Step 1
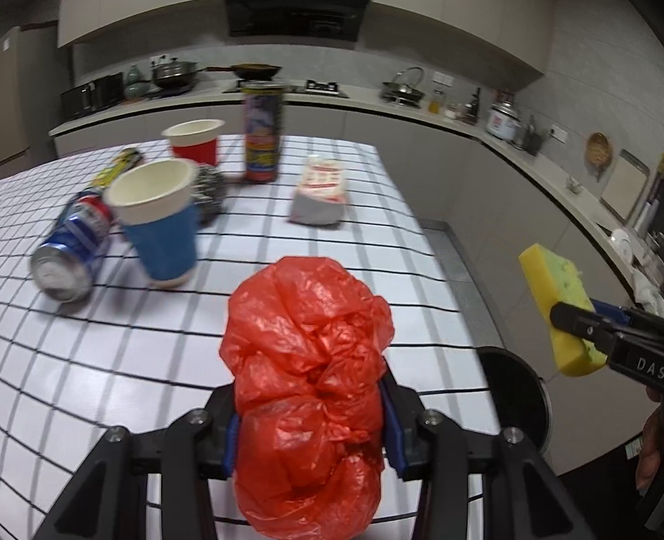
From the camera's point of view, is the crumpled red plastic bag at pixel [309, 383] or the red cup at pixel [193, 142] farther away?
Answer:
My answer is the red cup.
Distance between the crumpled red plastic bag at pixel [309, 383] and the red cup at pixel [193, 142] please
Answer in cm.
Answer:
Approximately 29.9 cm.
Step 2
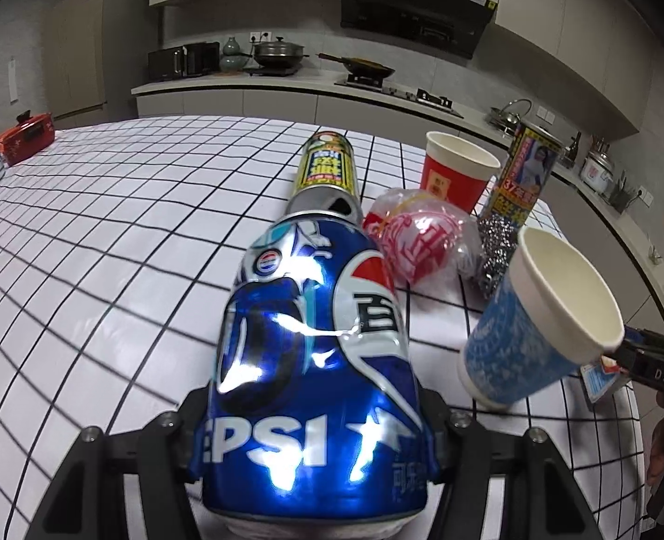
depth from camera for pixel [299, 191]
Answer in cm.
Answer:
Close to 17.9 cm.
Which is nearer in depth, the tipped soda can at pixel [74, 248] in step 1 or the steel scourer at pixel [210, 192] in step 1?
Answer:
Looks like the tipped soda can.
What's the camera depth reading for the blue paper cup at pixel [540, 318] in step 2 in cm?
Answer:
I'd estimate 8.8 cm.
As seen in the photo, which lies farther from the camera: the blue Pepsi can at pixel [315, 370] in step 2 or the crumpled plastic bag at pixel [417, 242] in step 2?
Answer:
The crumpled plastic bag is further away.
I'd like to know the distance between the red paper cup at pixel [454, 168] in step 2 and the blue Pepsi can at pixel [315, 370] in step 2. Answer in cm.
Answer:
About 20.5 cm, straight-line.
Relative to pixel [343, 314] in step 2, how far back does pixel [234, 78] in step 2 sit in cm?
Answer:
Around 124.5 cm deeper.
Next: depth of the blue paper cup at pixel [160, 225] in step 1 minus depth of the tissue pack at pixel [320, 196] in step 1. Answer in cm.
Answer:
Approximately -12.3 cm.
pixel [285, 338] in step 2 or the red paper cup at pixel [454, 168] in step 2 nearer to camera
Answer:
Pixel [285, 338] in step 2, I think.
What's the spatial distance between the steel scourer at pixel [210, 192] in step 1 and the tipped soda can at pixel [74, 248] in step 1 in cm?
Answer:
Looks like 13.9 cm.
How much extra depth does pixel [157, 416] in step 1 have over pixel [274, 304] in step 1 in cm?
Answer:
The gap is 3.4 cm.
